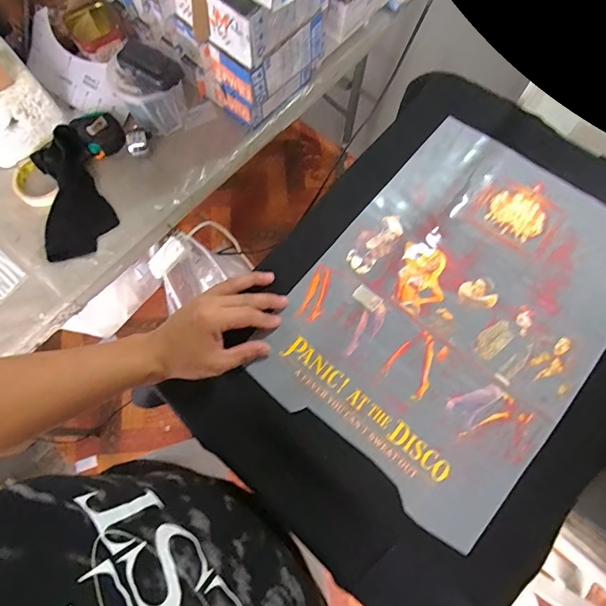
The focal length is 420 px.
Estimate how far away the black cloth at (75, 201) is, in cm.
67.9
